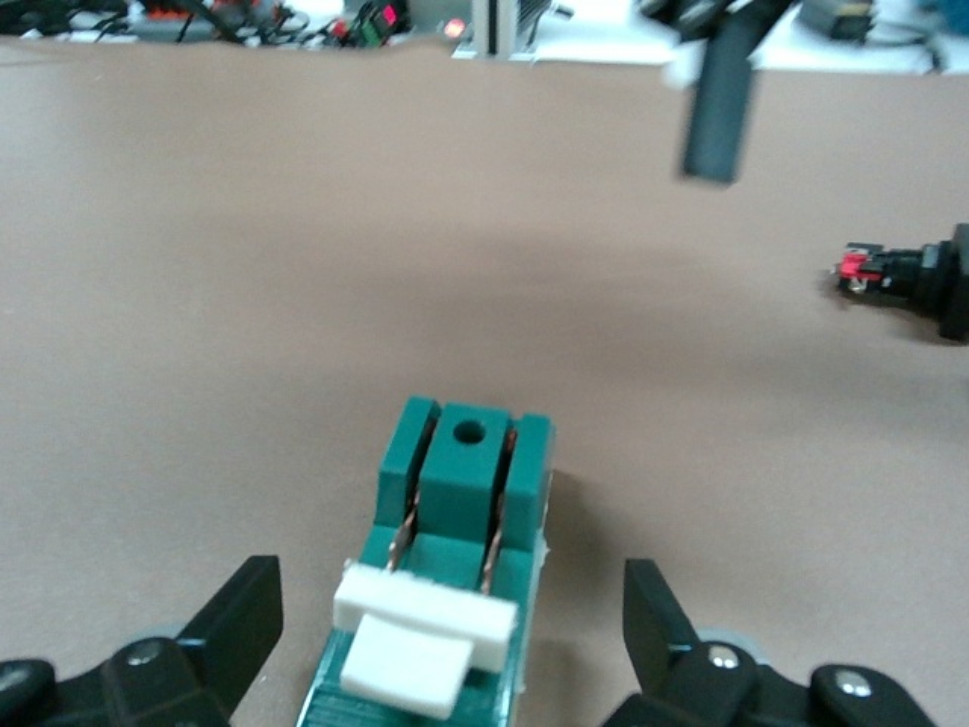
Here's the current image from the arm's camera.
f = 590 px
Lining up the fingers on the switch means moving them 0.1cm to the right and 2.3cm up.
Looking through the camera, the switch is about 14.8cm away.
